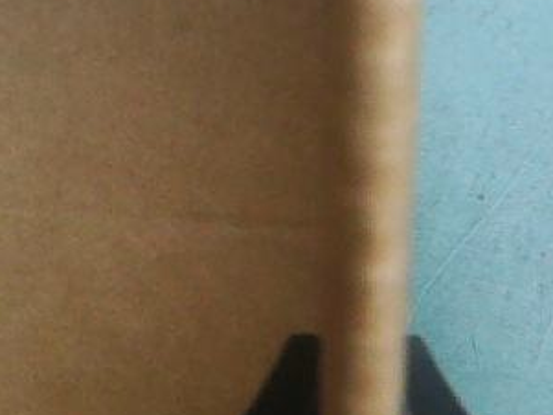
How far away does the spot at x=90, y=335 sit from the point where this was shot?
around 178 millimetres
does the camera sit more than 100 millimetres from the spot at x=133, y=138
yes
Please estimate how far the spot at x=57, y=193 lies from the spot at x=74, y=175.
around 5 millimetres
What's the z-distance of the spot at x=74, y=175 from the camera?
around 169 millimetres
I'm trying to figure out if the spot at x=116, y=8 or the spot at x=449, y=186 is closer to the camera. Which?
the spot at x=116, y=8
